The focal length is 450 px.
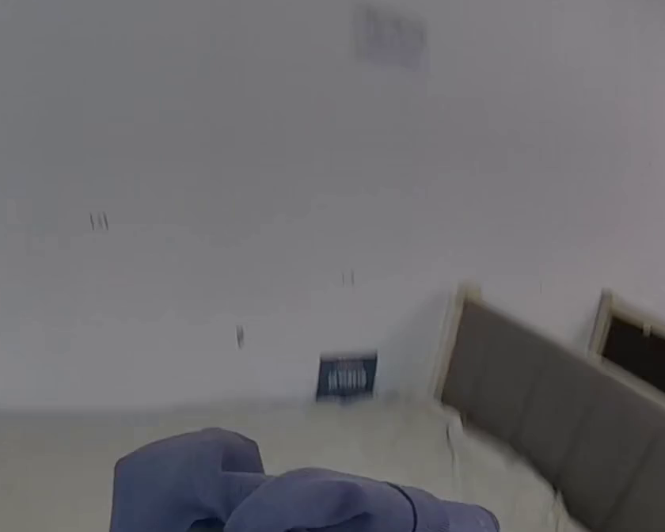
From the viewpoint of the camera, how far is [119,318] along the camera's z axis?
0.92 meters

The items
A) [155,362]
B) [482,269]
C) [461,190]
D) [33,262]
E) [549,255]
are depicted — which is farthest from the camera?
[549,255]

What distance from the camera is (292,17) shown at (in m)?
0.92

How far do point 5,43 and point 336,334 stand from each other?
1040 mm

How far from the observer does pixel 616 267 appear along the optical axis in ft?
5.17

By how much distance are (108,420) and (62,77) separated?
736mm

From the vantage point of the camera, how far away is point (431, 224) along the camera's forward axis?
1184 millimetres

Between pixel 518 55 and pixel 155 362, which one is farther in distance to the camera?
pixel 518 55

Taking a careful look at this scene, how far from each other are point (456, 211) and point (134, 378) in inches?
36.85

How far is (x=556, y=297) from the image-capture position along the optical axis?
1.47m

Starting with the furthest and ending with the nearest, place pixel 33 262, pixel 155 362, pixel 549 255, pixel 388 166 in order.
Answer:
pixel 549 255 > pixel 388 166 > pixel 155 362 > pixel 33 262

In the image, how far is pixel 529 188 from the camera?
1.29 metres

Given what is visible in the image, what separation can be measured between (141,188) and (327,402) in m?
0.66

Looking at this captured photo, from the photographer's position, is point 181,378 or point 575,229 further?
point 575,229

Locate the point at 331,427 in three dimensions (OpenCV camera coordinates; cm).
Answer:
(0.5, 34.9, 94.1)

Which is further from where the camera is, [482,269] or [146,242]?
[482,269]

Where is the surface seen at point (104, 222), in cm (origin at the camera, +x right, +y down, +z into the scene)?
(-47.4, -10.4, 86.4)

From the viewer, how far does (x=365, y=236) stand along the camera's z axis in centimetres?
111.5

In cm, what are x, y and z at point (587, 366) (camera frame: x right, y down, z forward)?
(55.1, 19.1, 85.9)

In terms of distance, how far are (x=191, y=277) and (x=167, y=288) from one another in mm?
59

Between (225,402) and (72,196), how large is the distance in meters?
0.58

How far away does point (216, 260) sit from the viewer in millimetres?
983

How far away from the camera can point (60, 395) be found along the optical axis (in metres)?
0.90
